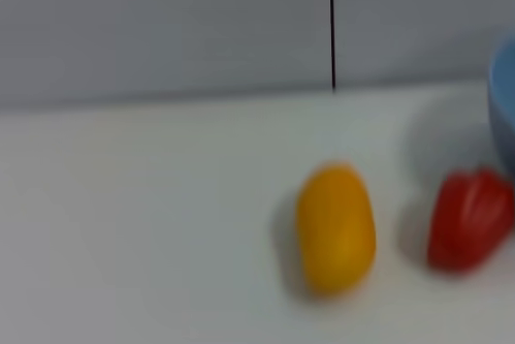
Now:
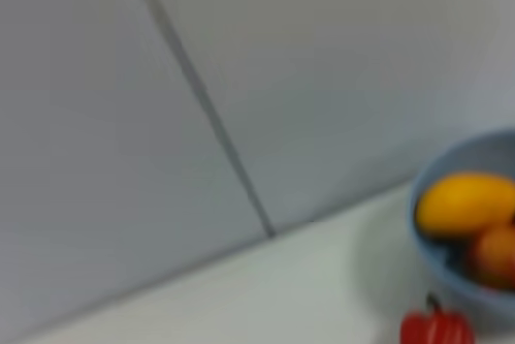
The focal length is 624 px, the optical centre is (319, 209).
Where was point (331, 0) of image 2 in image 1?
out of view
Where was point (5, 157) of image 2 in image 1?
out of view
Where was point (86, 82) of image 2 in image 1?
out of view
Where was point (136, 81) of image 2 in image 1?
out of view
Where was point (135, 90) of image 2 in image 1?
out of view
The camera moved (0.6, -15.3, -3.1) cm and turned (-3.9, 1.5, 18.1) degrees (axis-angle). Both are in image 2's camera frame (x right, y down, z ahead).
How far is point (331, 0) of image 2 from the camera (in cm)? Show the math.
Match in image 1: out of view, so can't triangulate
Depth by eye ≈ 45.5 cm
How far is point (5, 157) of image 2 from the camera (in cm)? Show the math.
Match in image 1: out of view, so can't triangulate
Depth by eye ≈ 45.6 cm
